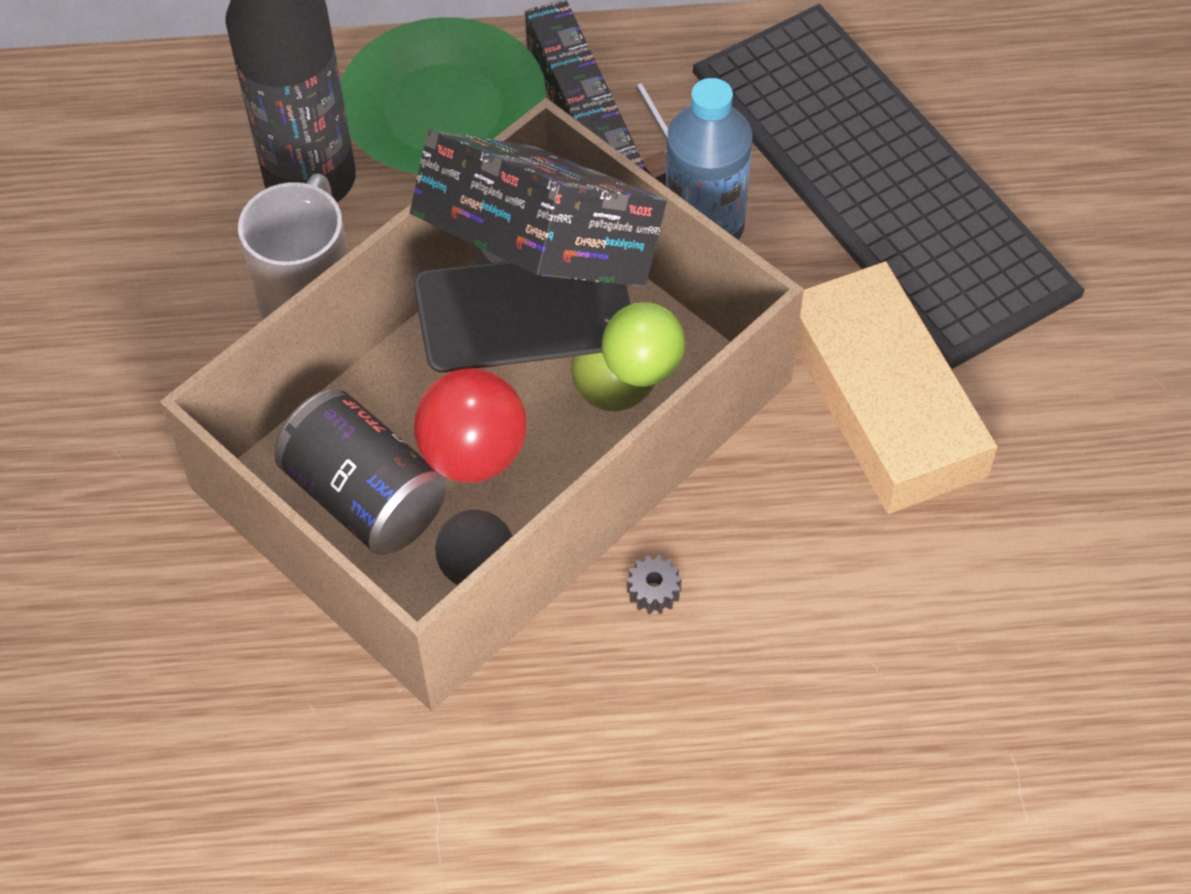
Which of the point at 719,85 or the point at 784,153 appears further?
the point at 784,153

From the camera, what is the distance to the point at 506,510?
148.2 centimetres

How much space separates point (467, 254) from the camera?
1.580 metres

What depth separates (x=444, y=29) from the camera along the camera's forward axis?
1711 millimetres

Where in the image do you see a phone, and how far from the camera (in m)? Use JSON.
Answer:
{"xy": [510, 315], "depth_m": 1.449}

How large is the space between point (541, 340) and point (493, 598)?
0.203 meters

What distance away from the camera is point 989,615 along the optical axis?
4.710ft

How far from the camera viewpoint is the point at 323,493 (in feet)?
4.702

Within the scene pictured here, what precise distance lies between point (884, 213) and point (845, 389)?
0.195 metres

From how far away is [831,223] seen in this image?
1.604m

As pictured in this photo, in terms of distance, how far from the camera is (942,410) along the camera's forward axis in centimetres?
147.3

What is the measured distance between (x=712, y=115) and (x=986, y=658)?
17.40 inches

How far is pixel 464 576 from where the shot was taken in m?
1.412

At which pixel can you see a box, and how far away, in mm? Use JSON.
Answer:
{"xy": [537, 209], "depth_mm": 1349}

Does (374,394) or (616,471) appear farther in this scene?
(374,394)

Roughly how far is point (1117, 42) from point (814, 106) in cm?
27.8

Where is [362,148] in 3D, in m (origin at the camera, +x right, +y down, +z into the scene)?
(-0.190, -0.243, 1.639)

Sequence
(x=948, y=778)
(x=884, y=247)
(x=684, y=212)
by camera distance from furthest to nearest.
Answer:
(x=884, y=247)
(x=684, y=212)
(x=948, y=778)

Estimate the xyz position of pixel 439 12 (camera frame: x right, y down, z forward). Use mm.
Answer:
(-160, -445, 2063)
